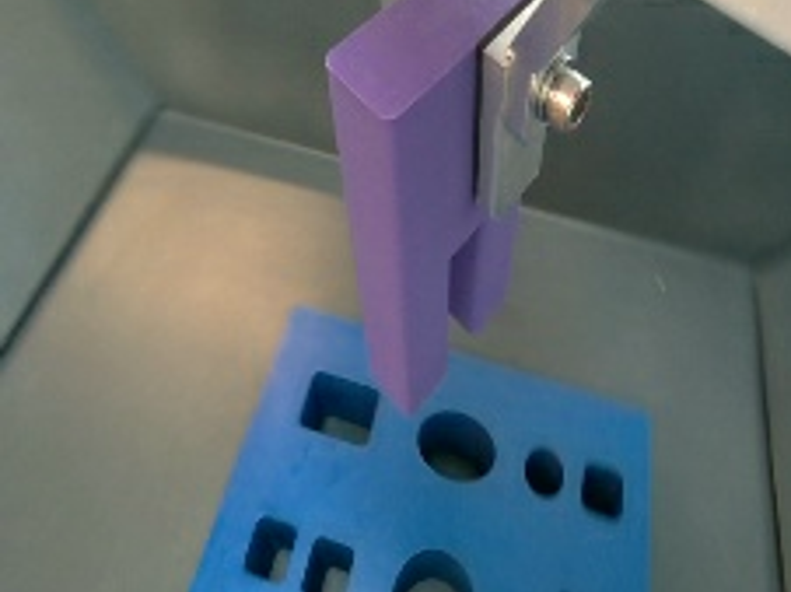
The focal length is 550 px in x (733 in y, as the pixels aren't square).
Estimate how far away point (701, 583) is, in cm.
32.8
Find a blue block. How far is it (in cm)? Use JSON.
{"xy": [526, 499], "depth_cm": 30.1}
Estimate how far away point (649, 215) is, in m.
0.436
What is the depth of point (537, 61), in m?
0.113
